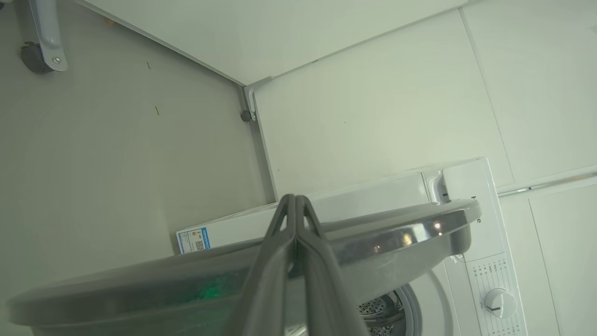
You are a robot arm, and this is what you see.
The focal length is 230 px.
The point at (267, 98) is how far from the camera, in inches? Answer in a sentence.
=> Relative to the camera, the point at (267, 98) sits at a depth of 43.7 in.
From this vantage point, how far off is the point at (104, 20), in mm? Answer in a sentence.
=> From the viewpoint of this photo, the point at (104, 20) is 662 mm away.
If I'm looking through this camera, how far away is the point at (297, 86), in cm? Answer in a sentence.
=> The point at (297, 86) lies at roughly 104.5 cm from the camera.
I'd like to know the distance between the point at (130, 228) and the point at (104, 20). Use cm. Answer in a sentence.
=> The vector from the point at (130, 228) to the point at (104, 20) has a length of 65.2 cm.
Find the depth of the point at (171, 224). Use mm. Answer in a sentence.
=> The camera is separated from the point at (171, 224) by 689 mm.
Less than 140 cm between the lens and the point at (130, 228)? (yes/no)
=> Yes
